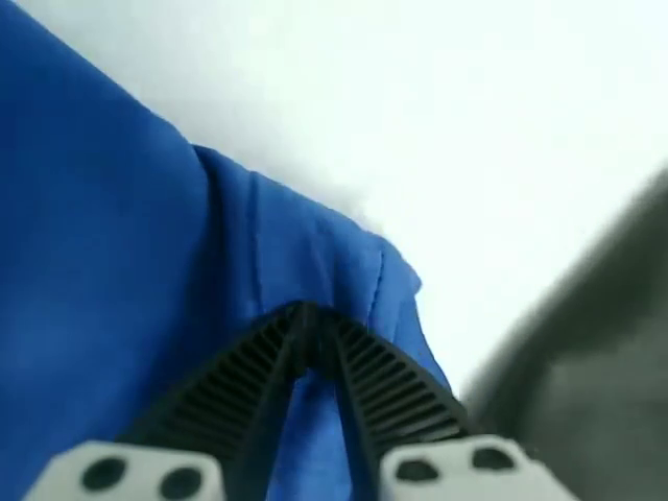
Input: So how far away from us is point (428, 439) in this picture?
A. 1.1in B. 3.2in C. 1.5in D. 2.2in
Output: B
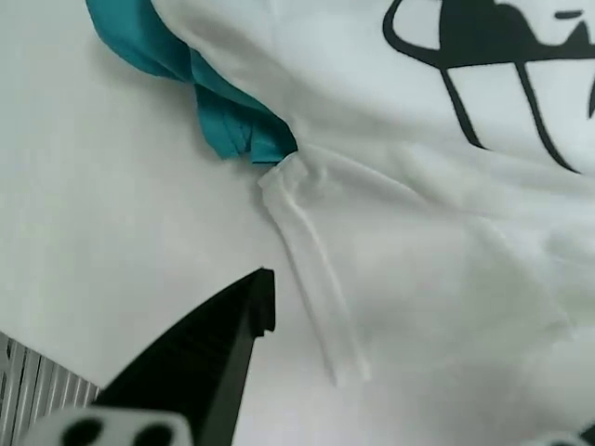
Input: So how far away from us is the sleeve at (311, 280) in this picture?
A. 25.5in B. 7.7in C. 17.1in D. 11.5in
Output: B
